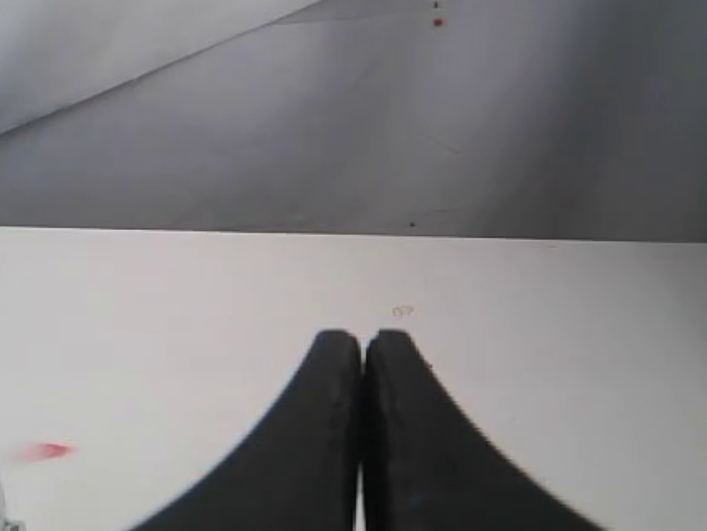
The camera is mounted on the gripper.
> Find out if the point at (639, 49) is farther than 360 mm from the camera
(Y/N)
Y.
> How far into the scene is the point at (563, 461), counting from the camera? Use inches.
Its depth is about 17.4 in.
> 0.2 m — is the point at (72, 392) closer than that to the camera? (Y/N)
N.
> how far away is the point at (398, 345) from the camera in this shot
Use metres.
The depth is 0.112 m.
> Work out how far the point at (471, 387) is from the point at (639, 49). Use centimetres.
They're about 35.5 cm apart.
